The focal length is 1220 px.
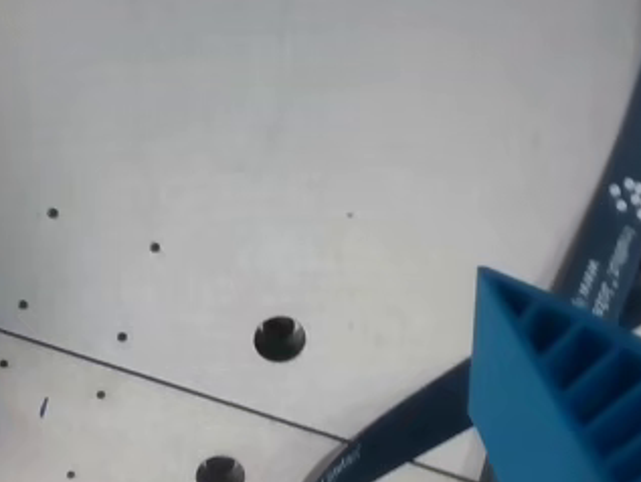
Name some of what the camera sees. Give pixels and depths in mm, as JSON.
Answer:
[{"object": "dark blue lanyard", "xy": [635, 219], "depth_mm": 403}]

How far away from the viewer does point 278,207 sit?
0.406 meters

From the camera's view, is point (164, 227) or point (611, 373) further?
point (164, 227)

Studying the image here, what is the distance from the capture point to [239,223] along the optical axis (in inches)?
16.04

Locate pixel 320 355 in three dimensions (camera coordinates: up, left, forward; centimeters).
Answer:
(-4.0, 0.0, 42.9)

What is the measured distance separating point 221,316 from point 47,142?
84 millimetres

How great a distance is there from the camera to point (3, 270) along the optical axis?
40.9cm

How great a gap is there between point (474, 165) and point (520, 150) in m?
0.015

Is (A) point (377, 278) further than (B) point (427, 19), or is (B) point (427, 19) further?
(A) point (377, 278)

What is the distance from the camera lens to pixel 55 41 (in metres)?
0.380

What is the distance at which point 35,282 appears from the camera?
412mm

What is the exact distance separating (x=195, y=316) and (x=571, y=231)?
0.130 m

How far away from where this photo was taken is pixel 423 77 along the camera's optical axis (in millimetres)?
392

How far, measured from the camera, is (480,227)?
1.358 feet

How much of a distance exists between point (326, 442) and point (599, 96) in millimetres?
153

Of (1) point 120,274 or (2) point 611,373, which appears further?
(1) point 120,274

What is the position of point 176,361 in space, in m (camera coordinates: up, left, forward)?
(-0.042, 0.050, 0.427)

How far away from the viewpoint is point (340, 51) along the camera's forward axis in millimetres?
387
